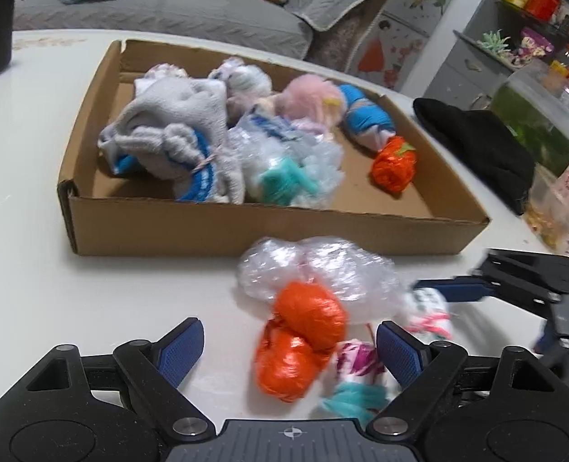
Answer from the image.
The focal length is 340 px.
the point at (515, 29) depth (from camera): 111 centimetres
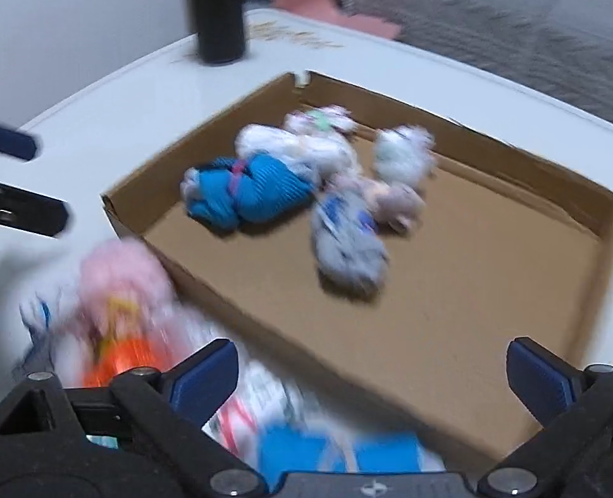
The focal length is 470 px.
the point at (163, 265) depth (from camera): 30 centimetres
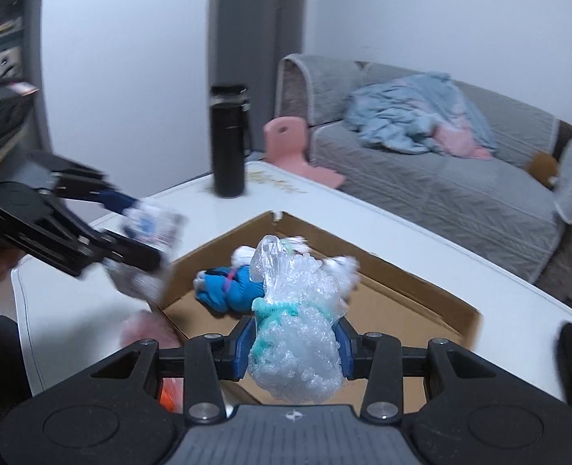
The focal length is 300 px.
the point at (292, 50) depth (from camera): 190 centimetres
